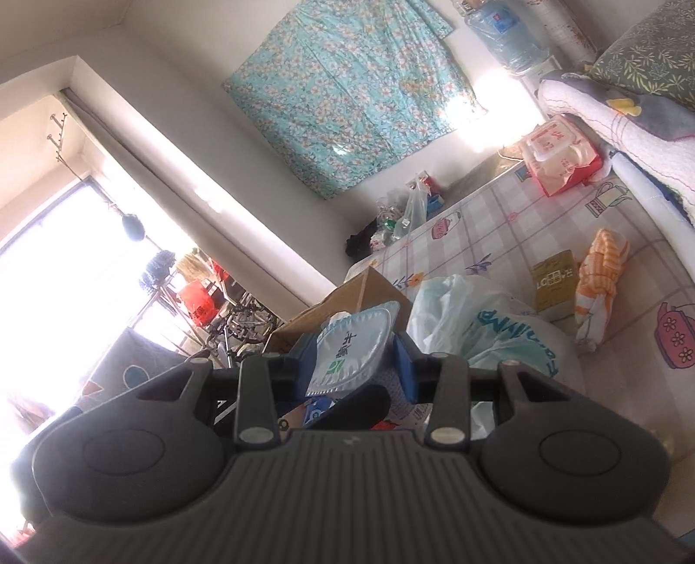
Question: Would you say the soft plastic bag near (478, 325) is behind point (150, 293), depth-wise, from the camera's view? Write 1 for yes and 0 for no.
Answer: 0

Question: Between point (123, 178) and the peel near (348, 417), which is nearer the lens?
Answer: No peel visible

Question: How far off is point (305, 303) from whoever took this picture? Give it in metres.
Answer: 2.12

Question: Where in the image do you see an orange striped cloth, and how far from the camera (in metres)?
Answer: (601, 278), 0.24 m

